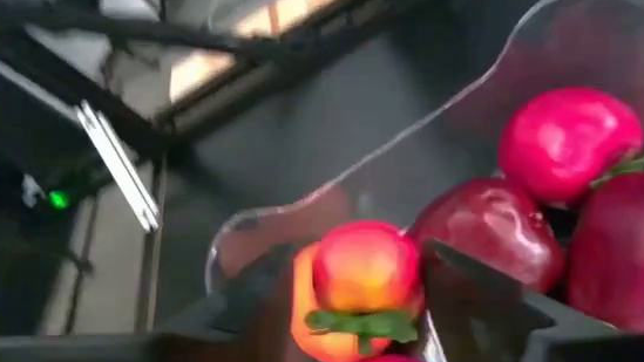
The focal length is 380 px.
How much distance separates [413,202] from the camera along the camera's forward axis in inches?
10.47

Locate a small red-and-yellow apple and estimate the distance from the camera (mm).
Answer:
(363, 273), 95 mm

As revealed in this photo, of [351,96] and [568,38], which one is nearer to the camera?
[568,38]

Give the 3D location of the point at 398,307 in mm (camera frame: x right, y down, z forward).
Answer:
(20, 33, 98)

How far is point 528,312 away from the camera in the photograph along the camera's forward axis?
0.206ft

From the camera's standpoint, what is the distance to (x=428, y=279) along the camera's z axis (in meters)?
0.097

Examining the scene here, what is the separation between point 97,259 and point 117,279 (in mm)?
62

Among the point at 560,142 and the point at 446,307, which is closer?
the point at 446,307

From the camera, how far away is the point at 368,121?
363 millimetres

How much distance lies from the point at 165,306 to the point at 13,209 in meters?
0.341

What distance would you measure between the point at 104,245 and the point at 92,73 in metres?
0.210

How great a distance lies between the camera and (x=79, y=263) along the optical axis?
49.3 cm

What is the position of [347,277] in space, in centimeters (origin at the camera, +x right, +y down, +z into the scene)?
(0.7, 2.4, 9.6)

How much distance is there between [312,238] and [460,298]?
0.175m

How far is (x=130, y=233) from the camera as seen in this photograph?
46.8 cm

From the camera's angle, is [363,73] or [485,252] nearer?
[485,252]

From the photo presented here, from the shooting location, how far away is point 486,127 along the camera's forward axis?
0.242m

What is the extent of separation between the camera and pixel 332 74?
0.426 meters
